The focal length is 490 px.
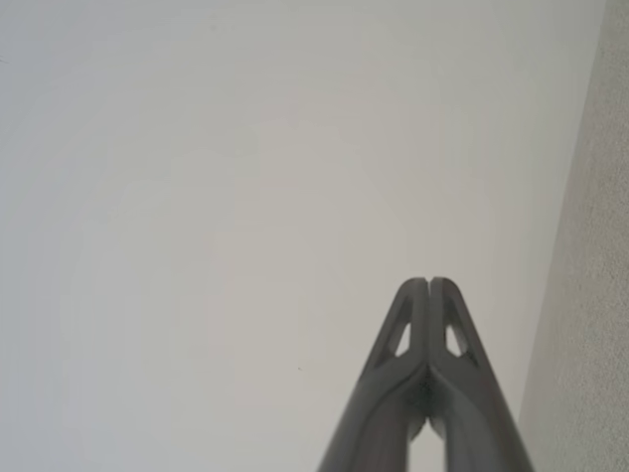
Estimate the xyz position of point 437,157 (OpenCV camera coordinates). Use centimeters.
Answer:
(14.5, -9.3, 56.1)

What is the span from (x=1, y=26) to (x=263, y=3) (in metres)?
0.274

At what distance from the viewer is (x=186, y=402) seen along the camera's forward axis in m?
0.810

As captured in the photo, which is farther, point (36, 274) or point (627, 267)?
point (36, 274)

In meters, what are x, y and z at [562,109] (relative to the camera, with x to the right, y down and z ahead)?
(0.292, -0.149, 0.527)

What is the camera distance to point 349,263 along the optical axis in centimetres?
64.4

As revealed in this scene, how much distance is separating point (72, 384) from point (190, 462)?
8.94 inches

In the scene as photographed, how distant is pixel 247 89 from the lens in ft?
1.865

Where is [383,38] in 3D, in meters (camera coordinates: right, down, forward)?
(0.073, -0.215, 0.517)

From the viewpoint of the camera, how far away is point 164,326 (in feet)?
2.439

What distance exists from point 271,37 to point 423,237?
0.969ft

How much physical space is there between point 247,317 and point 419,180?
31.5cm

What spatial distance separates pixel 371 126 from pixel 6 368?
631mm

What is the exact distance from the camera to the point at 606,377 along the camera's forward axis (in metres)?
0.270

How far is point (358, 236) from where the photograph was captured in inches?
24.54

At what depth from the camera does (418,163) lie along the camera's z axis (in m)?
0.568

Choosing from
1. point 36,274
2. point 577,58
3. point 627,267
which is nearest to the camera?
point 627,267

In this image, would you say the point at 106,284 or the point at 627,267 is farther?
the point at 106,284

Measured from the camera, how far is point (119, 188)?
0.645 m

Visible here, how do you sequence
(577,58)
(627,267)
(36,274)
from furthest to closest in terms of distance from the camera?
(36,274)
(577,58)
(627,267)

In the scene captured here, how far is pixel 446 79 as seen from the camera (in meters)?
0.523

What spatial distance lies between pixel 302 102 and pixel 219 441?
0.576 metres
